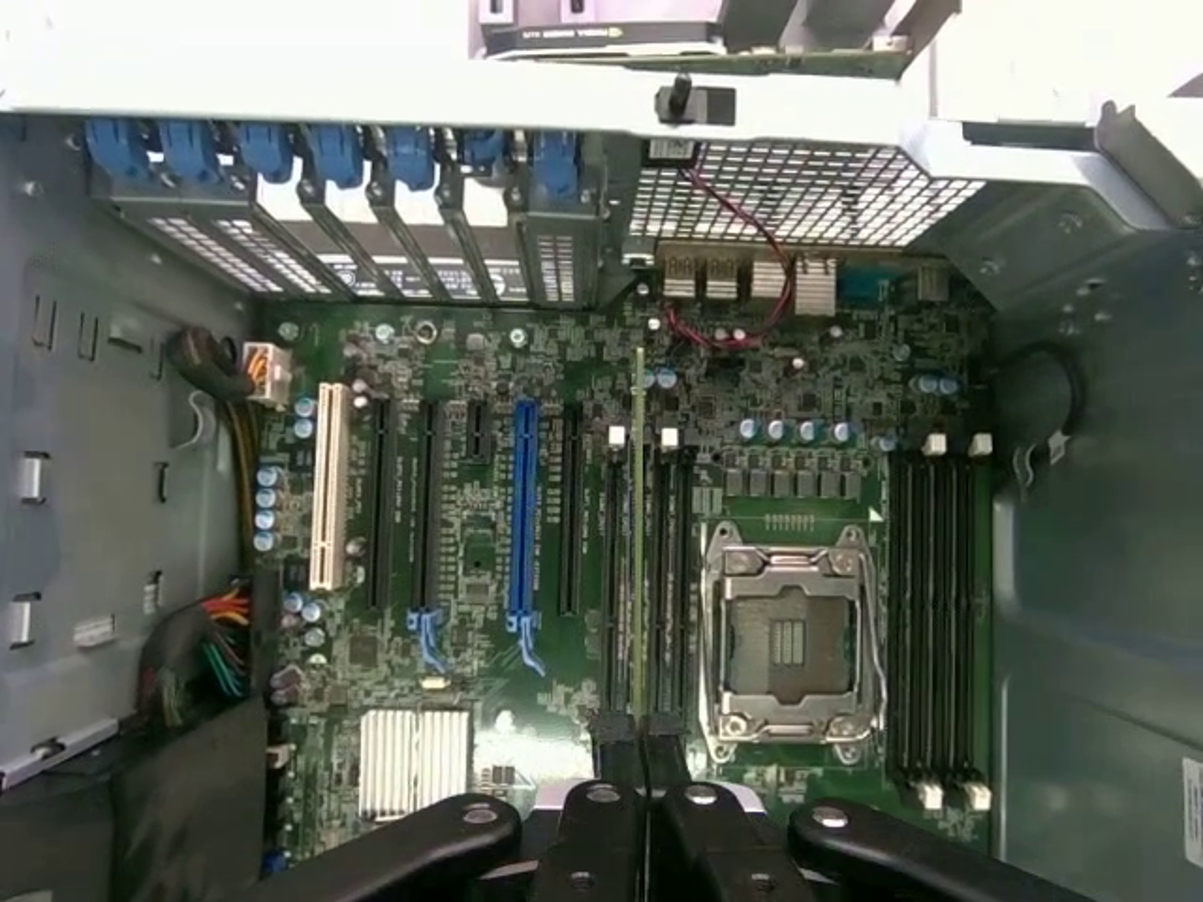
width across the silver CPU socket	77mm
